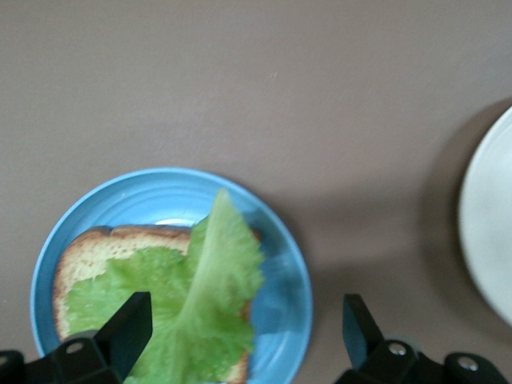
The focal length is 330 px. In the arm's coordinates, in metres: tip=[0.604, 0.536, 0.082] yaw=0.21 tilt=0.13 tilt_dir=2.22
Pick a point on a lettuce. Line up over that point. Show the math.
Lettuce: at (199, 290)
Spot straight below the gripper: (258, 277)
Offset right in the image ≈ -0.034 m
Offset up in the image ≈ -0.004 m
Image right, in the arm's axes = (cos(yaw), sin(yaw)) = (cos(0.21), sin(0.21)) = (0.978, 0.208)
Image up, in the arm's axes = (-sin(yaw), cos(yaw)) = (-0.208, 0.978)
Move = offset right × image right + offset up × image up = -0.034 × (0.978, 0.208) + (-0.004) × (-0.208, 0.978) = (-0.032, -0.011) m
New position = tip + move = (0.604, 0.536) + (-0.032, -0.011) = (0.572, 0.525) m
Distance to move = √((-0.032)² + (-0.011)²) = 0.034 m
Lined up already (within 0.02 m)? 0.034 ≥ 0.02, so no
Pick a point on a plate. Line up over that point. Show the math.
Plate: at (173, 196)
Spot straight below the gripper: (258, 277)
Offset right in the image ≈ -0.065 m
Offset up in the image ≈ 0.051 m
Image right, in the arm's axes = (cos(yaw), sin(yaw)) = (cos(0.21), sin(0.21)) = (0.978, 0.208)
Image up, in the arm's axes = (-sin(yaw), cos(yaw)) = (-0.208, 0.978)
Move = offset right × image right + offset up × image up = -0.065 × (0.978, 0.208) + 0.051 × (-0.208, 0.978) = (-0.074, 0.036) m
New position = tip + move = (0.604, 0.536) + (-0.074, 0.036) = (0.530, 0.572) m
Distance to move = √((-0.074)² + 0.036²) = 0.082 m
Lined up already (within 0.02 m)? 0.082 ≥ 0.02, so no
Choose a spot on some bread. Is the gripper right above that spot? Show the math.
Bread: at (83, 261)
Spot straight below the gripper: (258, 277)
Offset right in the image ≈ -0.127 m
Offset up in the image ≈ 0.006 m
Image right, in the arm's axes = (cos(yaw), sin(yaw)) = (cos(0.21), sin(0.21)) = (0.978, 0.208)
Image up, in the arm's axes = (-sin(yaw), cos(yaw)) = (-0.208, 0.978)
Move = offset right × image right + offset up × image up = -0.127 × (0.978, 0.208) + 0.006 × (-0.208, 0.978) = (-0.125, -0.021) m
New position = tip + move = (0.604, 0.536) + (-0.125, -0.021) = (0.479, 0.515) m
Distance to move = √((-0.125)² + (-0.021)²) = 0.127 m
Lined up (within 0.02 m)? 0.127 ≥ 0.02, so no
